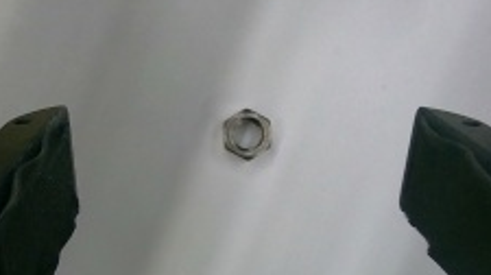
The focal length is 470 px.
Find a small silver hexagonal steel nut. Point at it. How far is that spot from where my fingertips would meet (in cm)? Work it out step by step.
Where the fingertips would meet: at (250, 184), depth ≈ 11.2 cm
Small silver hexagonal steel nut: at (247, 121), depth ≈ 21.6 cm
Ahead = object depth - fingertip depth = 21.6 - 11.2 = 10.4 cm
Right of the fingertips ≈ 0.9 cm
Down from the fingertips ≈ -2.3 cm
Distance = √(ahead² + right² + down²) = √(10.4² + 0.9² + (-2.3)²) = 10.7 cm
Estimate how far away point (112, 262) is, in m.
0.221
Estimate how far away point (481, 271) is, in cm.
8.4
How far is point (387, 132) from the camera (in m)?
0.218
